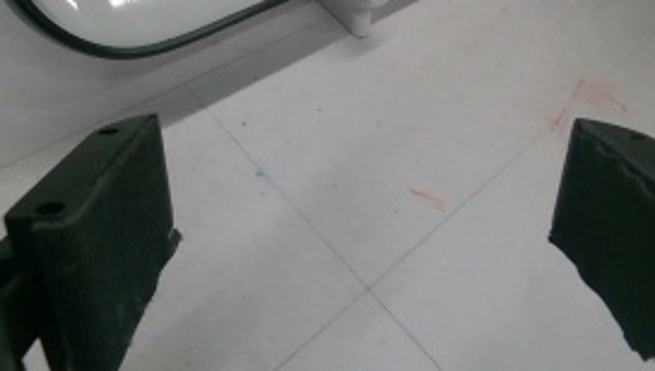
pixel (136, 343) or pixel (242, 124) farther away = Pixel (242, 124).
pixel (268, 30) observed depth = 20.3 cm.
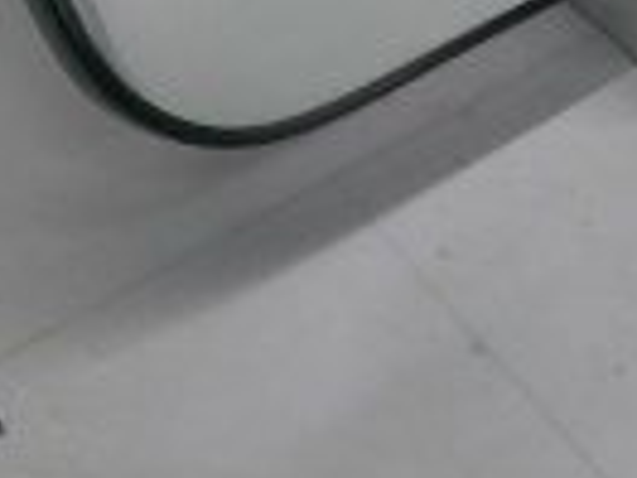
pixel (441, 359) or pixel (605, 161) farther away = Pixel (605, 161).
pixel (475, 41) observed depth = 18.3 cm.
